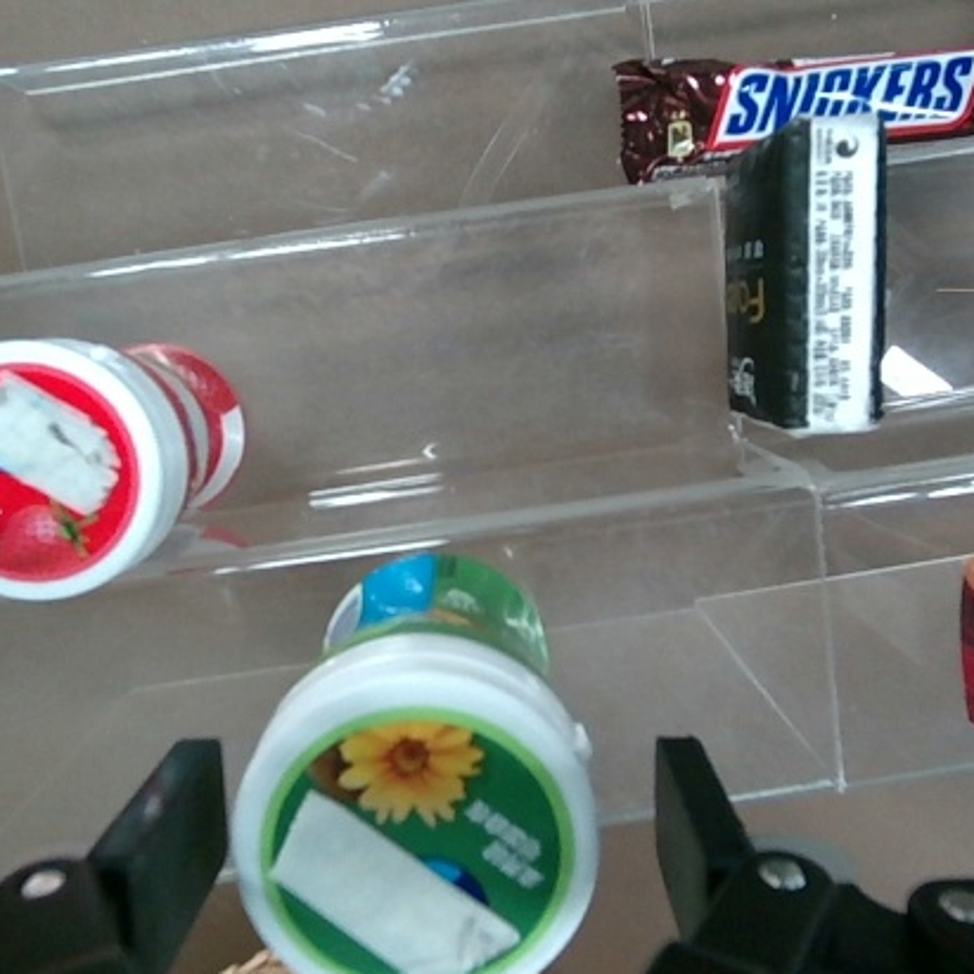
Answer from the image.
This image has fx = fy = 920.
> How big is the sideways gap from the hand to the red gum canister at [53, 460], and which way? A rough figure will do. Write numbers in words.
eight centimetres to the left
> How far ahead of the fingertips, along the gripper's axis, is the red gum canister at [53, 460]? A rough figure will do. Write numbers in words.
four centimetres
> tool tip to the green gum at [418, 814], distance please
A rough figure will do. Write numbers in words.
two centimetres
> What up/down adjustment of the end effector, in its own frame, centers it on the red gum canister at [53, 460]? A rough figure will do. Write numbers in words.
five centimetres up
